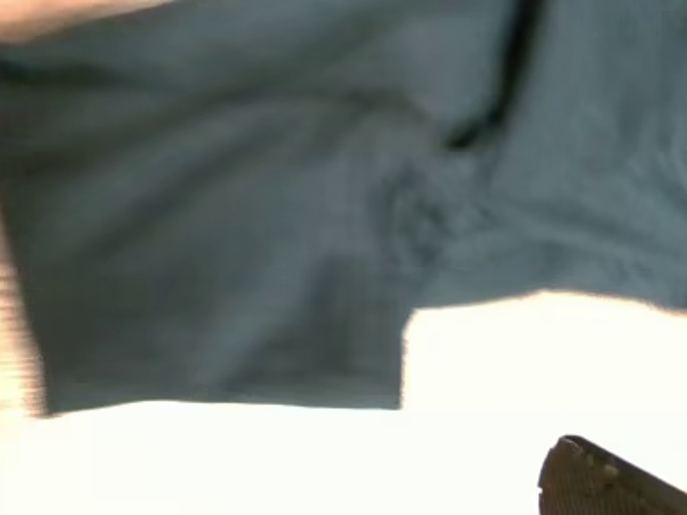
Is the spot at [107, 93] or is the spot at [154, 414] the farther one from the camera?
Answer: The spot at [154, 414]
Report the depth value at the spot at [183, 369]. [cm] Roughly is fine.
Answer: About 29 cm
Give the range difference of the spot at [583, 203] relative to the spot at [344, 26]. [cm] Roughly is fine.
Answer: About 6 cm
Give me the range from the camera to the spot at [503, 380]. [cm] Roughly is fine.
Answer: About 34 cm
So is the spot at [389, 291] further from the camera than 20 cm, would you say?
Answer: Yes
I need the actual distance from the spot at [183, 369] to the spot at [344, 26], not the on-screen one. [cm] Roughly is fine.
Answer: About 18 cm
